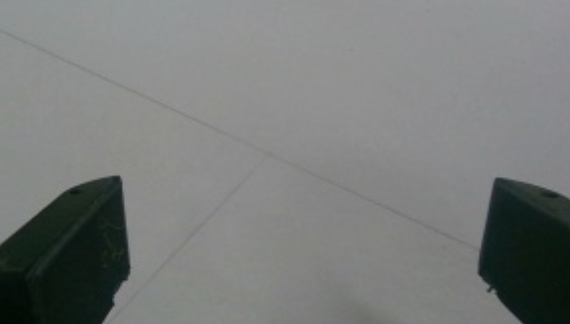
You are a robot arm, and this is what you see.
> What distance is point column 486, row 16 from the camera at, in mm?
About 246 millimeters.
> How much extra depth does point column 237, row 180 have over point column 180, row 275, in mm?
About 28 millimeters.
> Tell which is farther away: point column 527, row 115 or point column 255, row 2.
Point column 255, row 2.
> Which has the lower depth value, point column 446, row 32 or point column 413, row 232?
Point column 413, row 232.
> Estimate the true distance between point column 237, row 180 and point column 527, row 115. Give it in mm.
About 129 millimeters.
> I need the actual distance from point column 255, row 2 to point column 486, row 16, not the on-screen one. Give it in mm.
About 136 millimeters.
